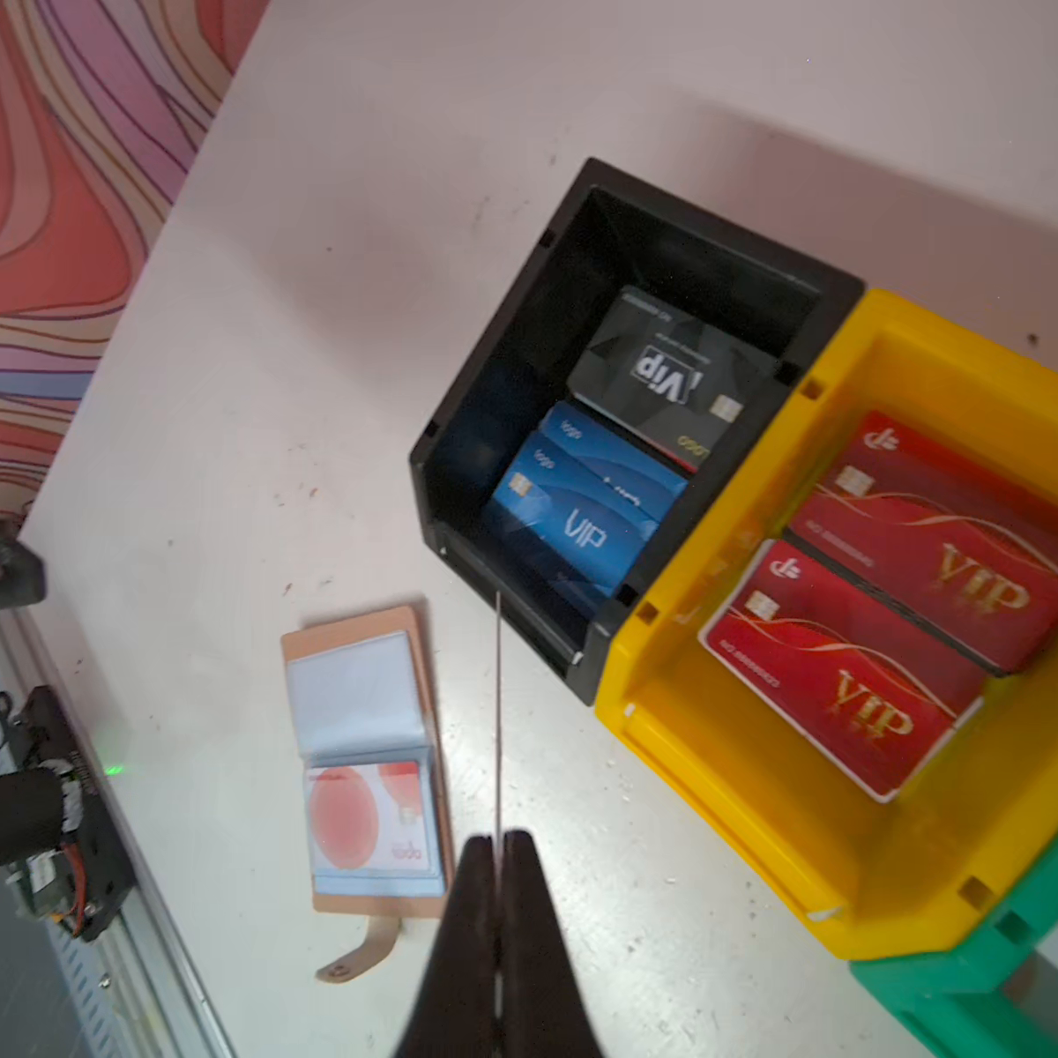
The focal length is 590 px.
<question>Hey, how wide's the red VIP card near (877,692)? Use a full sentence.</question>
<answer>The physical width of the red VIP card near (877,692) comes out to 57 millimetres.</answer>
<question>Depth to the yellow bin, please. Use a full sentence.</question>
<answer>The estimated depth of the yellow bin from the camera is 199 millimetres.</answer>
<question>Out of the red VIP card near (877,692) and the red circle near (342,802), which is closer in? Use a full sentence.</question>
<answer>Comparing how far the red VIP card near (877,692) and the red circle near (342,802) are from the camera, the nearer is the red VIP card.</answer>
